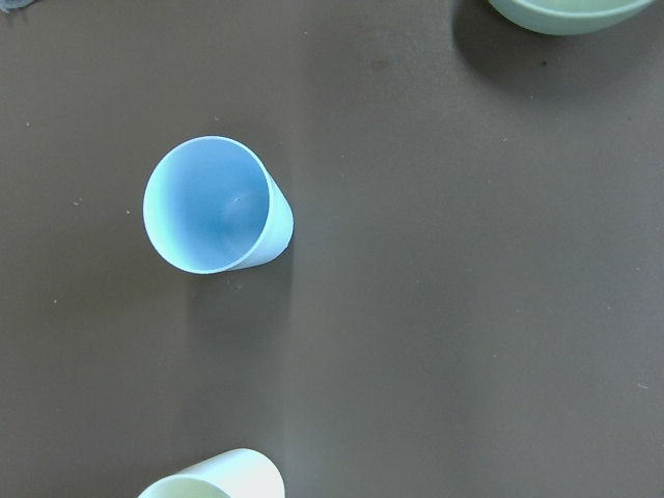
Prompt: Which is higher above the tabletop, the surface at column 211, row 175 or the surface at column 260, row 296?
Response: the surface at column 211, row 175

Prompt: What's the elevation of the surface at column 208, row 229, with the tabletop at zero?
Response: about 2.1 cm

